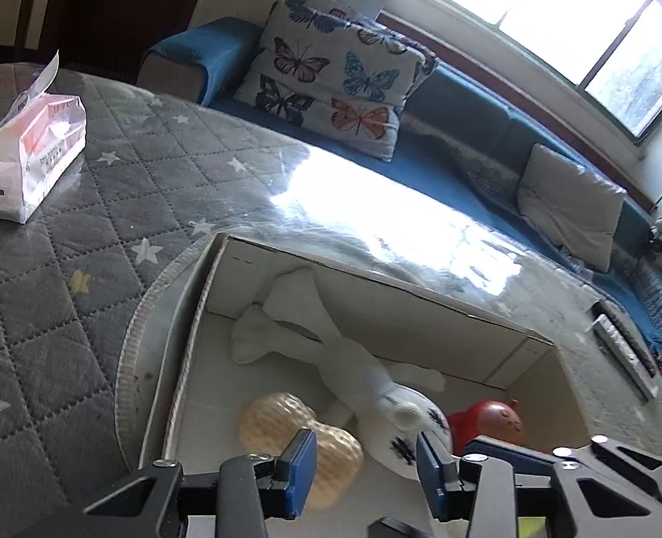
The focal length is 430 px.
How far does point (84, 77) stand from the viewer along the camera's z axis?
0.473 m

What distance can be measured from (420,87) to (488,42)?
0.874 metres

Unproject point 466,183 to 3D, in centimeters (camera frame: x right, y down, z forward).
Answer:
(55.8, -37.0, 169.6)

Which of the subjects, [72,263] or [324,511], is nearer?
[324,511]

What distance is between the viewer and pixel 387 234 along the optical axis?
45.9cm

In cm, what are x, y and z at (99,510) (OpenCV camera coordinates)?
(-4.8, 4.5, 6.5)

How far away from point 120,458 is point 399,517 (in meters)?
0.164

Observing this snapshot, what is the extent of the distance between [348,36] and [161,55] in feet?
2.274

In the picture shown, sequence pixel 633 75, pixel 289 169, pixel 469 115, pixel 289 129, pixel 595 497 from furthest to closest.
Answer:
1. pixel 633 75
2. pixel 469 115
3. pixel 289 129
4. pixel 289 169
5. pixel 595 497

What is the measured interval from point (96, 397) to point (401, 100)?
1.549m

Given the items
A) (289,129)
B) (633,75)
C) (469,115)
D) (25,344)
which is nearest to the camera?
(25,344)

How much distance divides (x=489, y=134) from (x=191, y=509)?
6.462 ft

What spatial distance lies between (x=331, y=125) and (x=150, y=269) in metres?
1.258

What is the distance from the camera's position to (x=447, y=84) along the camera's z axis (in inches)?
65.63

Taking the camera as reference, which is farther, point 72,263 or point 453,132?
point 453,132

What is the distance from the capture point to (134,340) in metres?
0.245

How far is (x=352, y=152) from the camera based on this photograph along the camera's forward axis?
1434 mm

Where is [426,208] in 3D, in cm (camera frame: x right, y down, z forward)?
(12.6, -8.3, 55.7)

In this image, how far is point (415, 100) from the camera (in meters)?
1.697

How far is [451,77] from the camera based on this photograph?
5.427ft

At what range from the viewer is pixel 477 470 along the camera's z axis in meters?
0.096

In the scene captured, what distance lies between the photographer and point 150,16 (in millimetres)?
1687

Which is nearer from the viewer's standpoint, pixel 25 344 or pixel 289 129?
pixel 25 344
